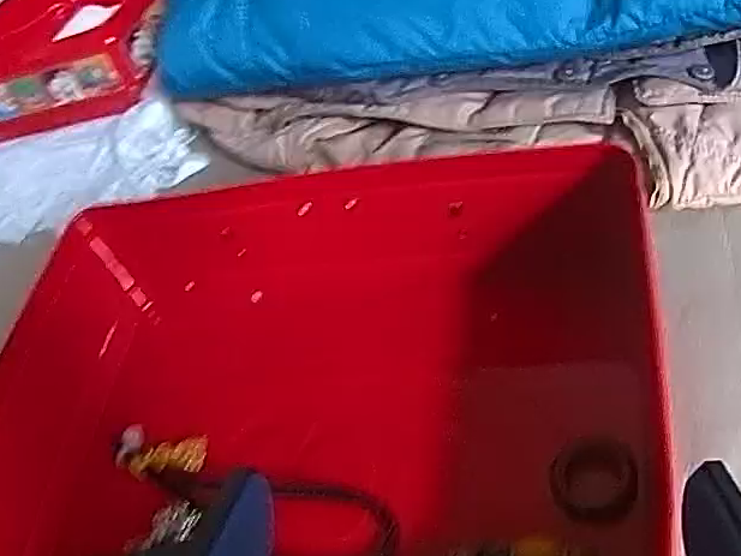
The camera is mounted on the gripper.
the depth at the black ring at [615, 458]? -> 24.7 cm.
